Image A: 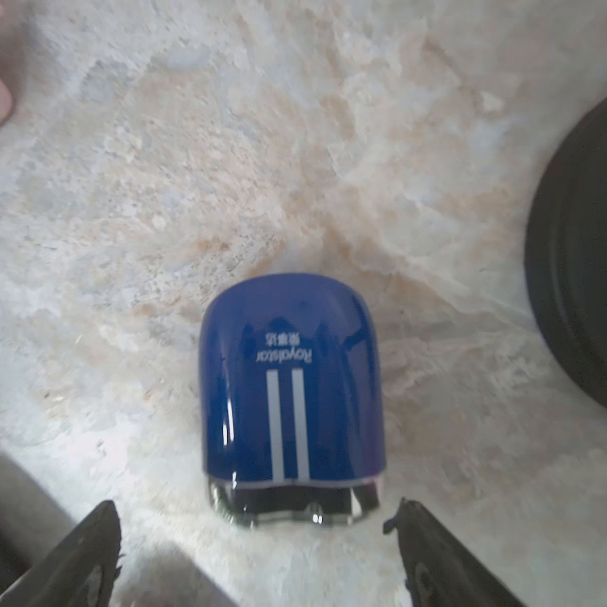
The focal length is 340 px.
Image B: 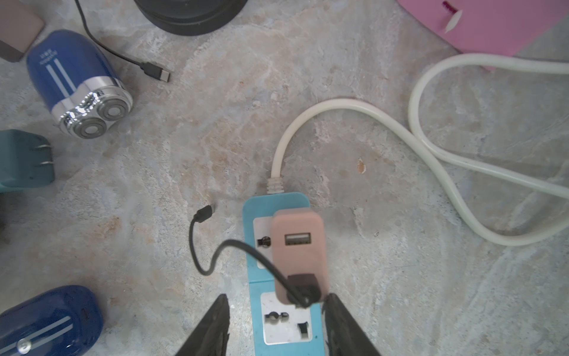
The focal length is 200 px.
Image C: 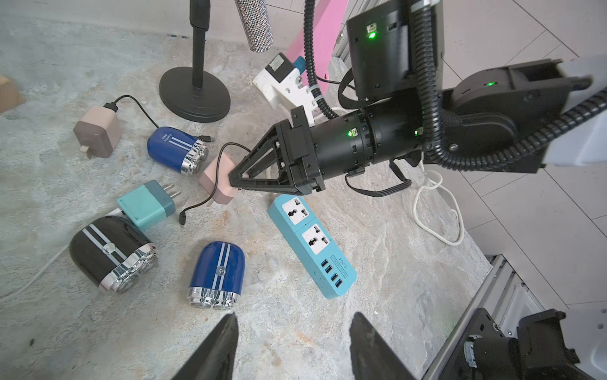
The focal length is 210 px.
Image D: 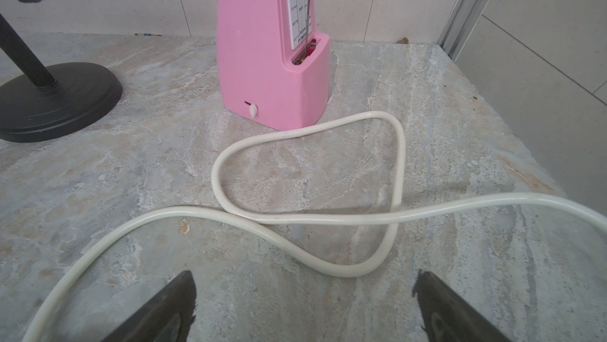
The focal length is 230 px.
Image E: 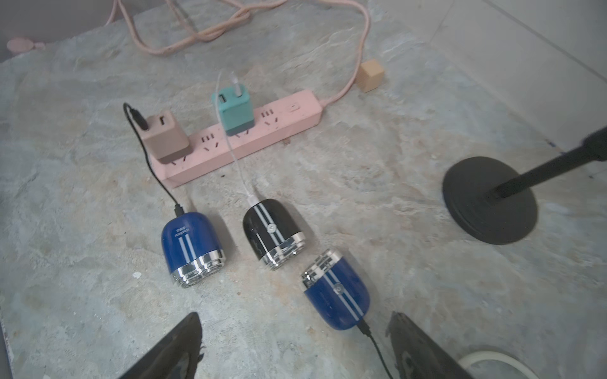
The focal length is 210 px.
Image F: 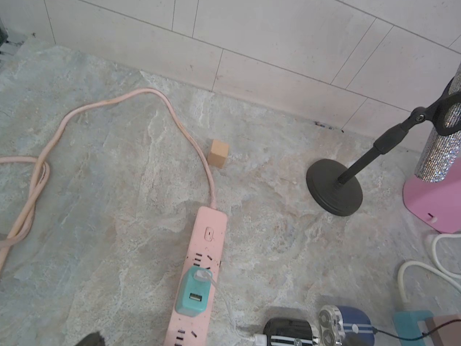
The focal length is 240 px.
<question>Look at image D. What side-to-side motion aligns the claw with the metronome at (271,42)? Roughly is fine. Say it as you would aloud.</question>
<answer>Left: one inch</answer>
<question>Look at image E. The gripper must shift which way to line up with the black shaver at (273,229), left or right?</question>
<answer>Left</answer>
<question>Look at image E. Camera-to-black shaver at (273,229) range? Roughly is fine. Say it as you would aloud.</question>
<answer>Nine inches</answer>
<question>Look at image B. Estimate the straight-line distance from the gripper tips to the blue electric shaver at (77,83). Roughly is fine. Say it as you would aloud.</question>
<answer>Eight inches</answer>
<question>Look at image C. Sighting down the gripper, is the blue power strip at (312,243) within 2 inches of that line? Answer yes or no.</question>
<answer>No</answer>
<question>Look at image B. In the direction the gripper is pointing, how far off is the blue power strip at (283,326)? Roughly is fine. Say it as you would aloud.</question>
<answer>One inch</answer>
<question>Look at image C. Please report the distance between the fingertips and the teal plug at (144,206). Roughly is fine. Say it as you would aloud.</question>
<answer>Nine inches</answer>
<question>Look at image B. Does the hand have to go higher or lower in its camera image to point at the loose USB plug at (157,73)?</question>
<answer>Up</answer>
